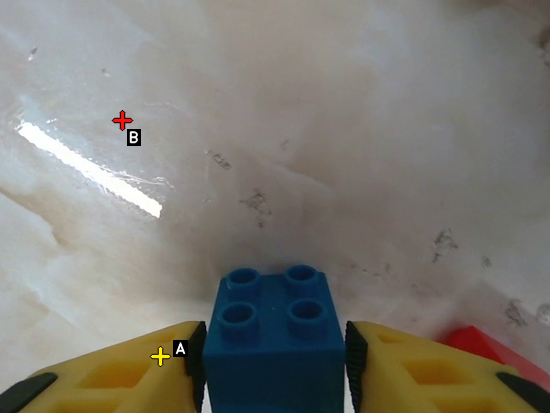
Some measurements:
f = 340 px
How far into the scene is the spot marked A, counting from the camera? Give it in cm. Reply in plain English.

In this image, the depth of the spot marked A is roughly 6.9 cm.

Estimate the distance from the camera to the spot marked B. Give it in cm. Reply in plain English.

Seen from the camera, the spot marked B lies at a depth of 8.6 cm.

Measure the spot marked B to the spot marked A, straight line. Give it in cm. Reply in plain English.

Straight-line distance, the spot marked B to the spot marked A: 5.8 cm.

